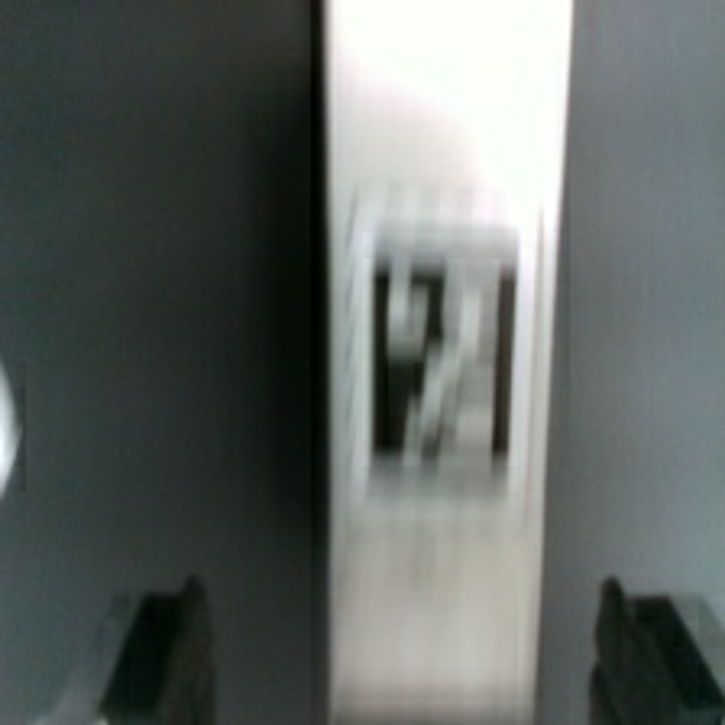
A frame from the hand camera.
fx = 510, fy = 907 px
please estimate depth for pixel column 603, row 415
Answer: 108 mm
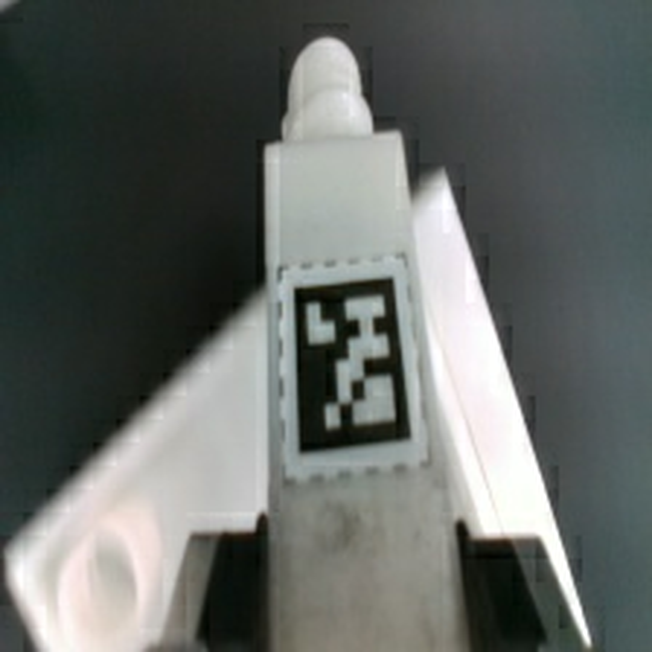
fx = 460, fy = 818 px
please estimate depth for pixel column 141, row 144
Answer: 192 mm
